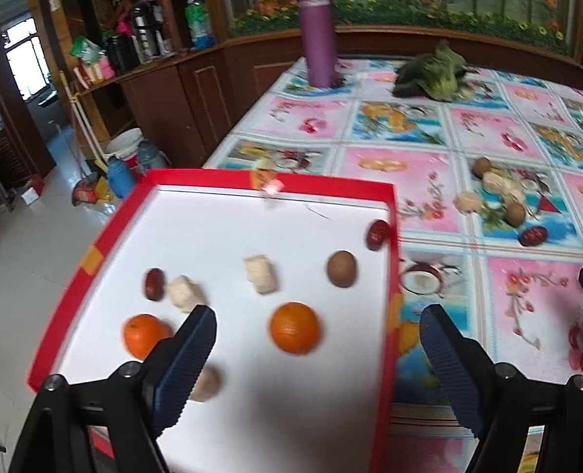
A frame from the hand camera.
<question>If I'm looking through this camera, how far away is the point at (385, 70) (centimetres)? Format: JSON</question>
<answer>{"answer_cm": 52.3}</answer>
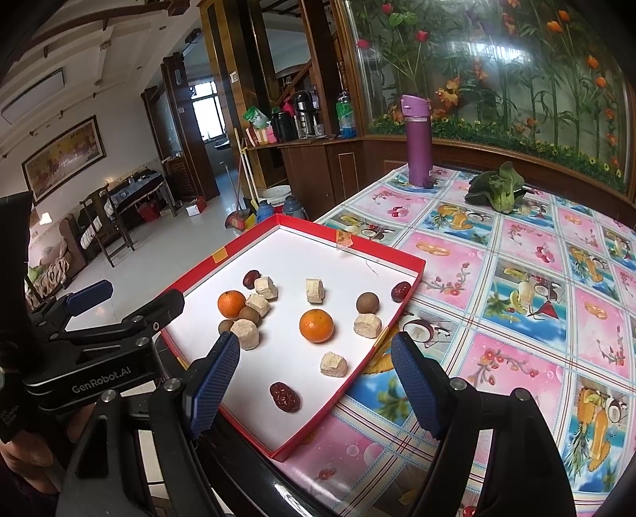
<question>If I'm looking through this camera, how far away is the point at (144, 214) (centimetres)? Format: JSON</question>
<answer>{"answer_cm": 319.3}</answer>
